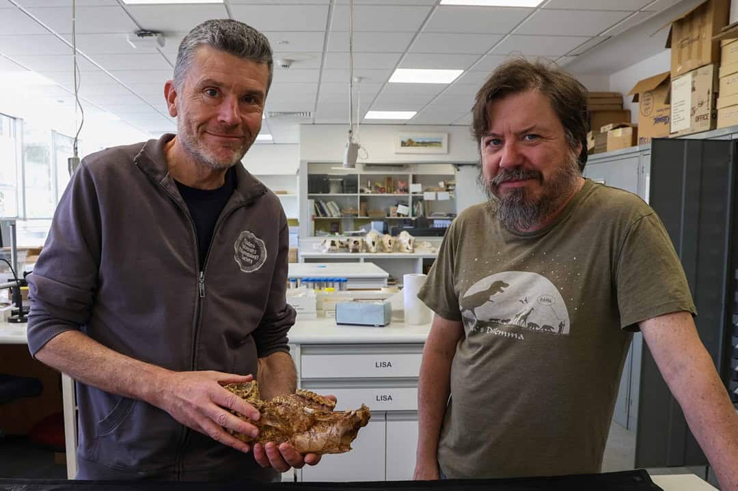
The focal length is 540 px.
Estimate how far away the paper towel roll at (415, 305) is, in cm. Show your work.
Opposite edges: (414, 273), (418, 325)
Actual size ≈ 26.3 cm
Apparent size = sqrt((418 - 414)^2 + (325 - 273)^2) = 52 px
Depth = focal length * actual size / apparent size = 540 * 26.3 / 52 = 273.1 cm
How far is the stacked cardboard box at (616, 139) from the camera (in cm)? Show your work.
Opposite edges: (596, 139), (637, 135)
Actual size ≈ 33.4 cm
Apparent size = sqrt((637 - 596)^2 + (139 - 135)^2) = 41 px
Depth = focal length * actual size / apparent size = 540 * 33.4 / 41 = 439.9 cm
